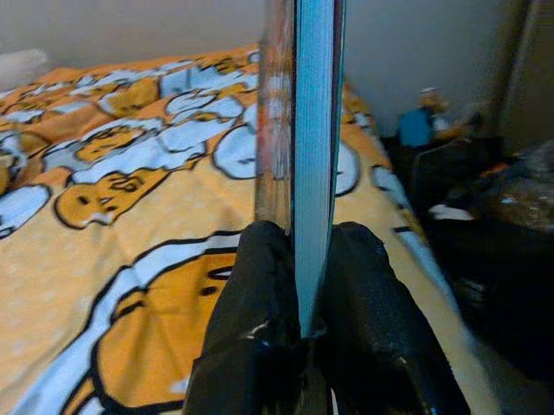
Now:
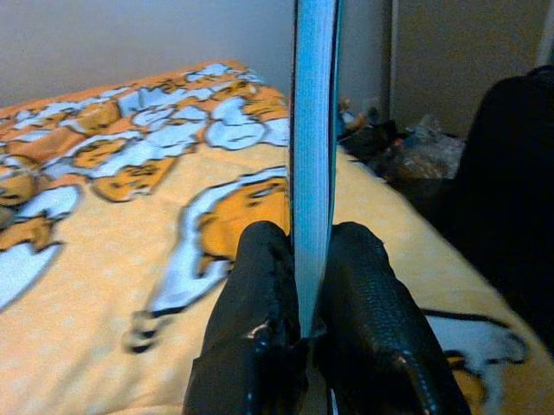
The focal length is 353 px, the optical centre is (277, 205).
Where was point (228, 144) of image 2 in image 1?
[231, 167]
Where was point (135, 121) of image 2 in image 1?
[169, 106]
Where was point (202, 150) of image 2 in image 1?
[202, 168]
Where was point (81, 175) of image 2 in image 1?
[70, 172]
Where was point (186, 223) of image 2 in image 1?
[105, 300]
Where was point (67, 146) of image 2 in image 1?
[89, 127]
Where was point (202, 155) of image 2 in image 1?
[196, 177]
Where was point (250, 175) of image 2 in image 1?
[230, 231]
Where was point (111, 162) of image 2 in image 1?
[106, 161]
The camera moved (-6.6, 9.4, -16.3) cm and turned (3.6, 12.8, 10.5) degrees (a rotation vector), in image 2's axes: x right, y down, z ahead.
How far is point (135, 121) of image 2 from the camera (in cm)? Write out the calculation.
In image 1: (169, 106)
Lens distortion: small
With the camera's turn undone = (169, 106) rotated by (-3.6, -12.8, -10.5) degrees = (61, 151)
Shift in x = 61 - 135 = -74 px
Pixels from centre = 61 - 277 = -216 px
Depth = (focal length · move right - pixels from centre · move ahead) / shift = (353 · (-6.6) - (-216) · (-16.3)) / (-74) = (-2329.8 - 3520.8) / (-74) = -5850.6 / (-74) = 79.1 cm
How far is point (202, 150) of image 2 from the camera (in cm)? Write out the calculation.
In image 1: (202, 168)
Lens distortion: small
With the camera's turn undone = (202, 168) rotated by (-3.6, -12.8, -10.5) degrees = (111, 211)
Shift in x = 111 - 202 = -91 px
Pixels from centre = 111 - 277 = -166 px
Depth = (focal length · move right - pixels from centre · move ahead) / shift = (353 · (-6.6) - (-166) · (-16.3)) / (-91) = (-2329.8 - 2705.8) / (-91) = -5035.6 / (-91) = 55.3 cm
